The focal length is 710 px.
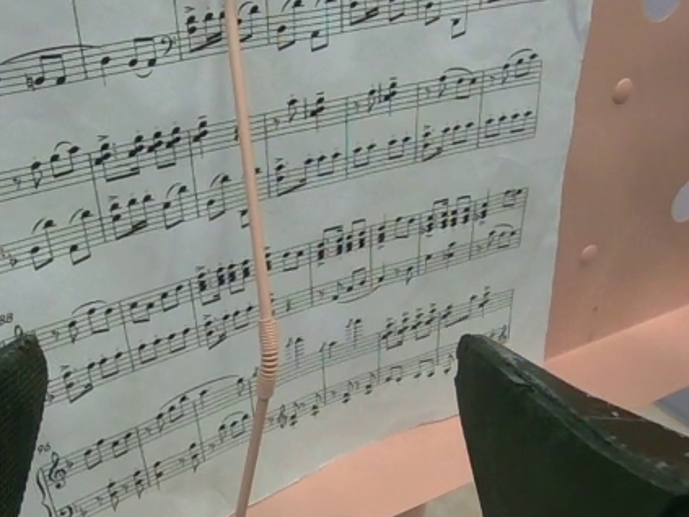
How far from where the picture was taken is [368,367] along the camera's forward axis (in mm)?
246

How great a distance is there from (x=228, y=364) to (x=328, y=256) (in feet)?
0.146

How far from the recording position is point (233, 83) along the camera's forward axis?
163 mm

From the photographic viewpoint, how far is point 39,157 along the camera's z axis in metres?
0.156

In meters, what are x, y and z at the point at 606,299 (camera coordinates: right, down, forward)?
(0.106, 0.017, 0.304)

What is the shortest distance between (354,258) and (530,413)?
0.113 metres

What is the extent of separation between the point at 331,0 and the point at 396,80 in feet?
0.104

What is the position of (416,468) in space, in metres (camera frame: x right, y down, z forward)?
(0.025, 0.075, 0.256)

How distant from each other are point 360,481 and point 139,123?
14.9 centimetres

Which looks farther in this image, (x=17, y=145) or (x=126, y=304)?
(x=126, y=304)

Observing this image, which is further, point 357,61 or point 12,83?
point 357,61

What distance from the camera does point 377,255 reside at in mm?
226

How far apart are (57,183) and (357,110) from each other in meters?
0.085

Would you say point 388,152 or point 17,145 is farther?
point 388,152

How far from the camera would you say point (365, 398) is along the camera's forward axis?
0.251m

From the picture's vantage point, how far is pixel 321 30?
0.183m

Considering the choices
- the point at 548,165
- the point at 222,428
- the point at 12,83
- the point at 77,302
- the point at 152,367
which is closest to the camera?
the point at 12,83

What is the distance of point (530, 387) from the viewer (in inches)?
4.58

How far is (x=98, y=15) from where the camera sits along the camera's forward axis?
151 millimetres

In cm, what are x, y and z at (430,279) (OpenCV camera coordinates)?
(2.8, 0.7, 24.3)

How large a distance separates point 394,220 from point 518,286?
0.067 m

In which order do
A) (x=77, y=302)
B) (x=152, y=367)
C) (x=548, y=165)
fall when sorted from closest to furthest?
(x=77, y=302), (x=152, y=367), (x=548, y=165)

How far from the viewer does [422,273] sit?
240mm
